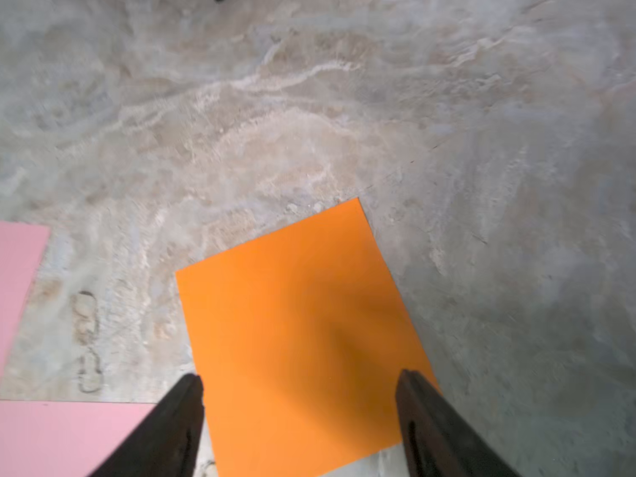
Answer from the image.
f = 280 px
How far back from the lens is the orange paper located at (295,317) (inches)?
Roughly 6.3 inches.
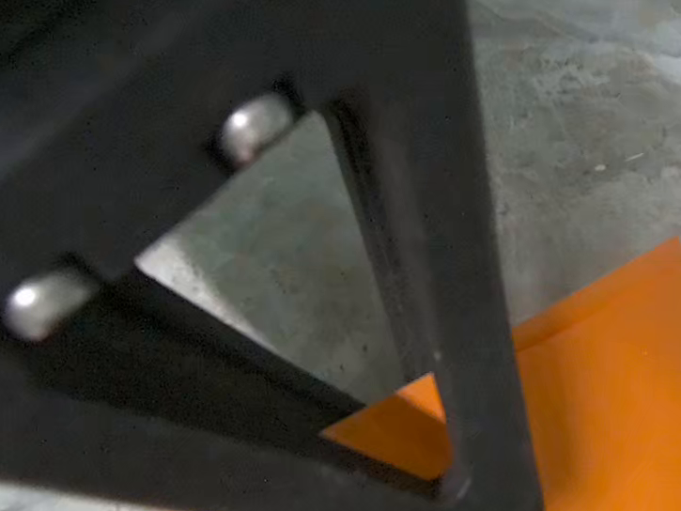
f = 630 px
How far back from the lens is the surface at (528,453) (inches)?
Roughly 3.3 inches.
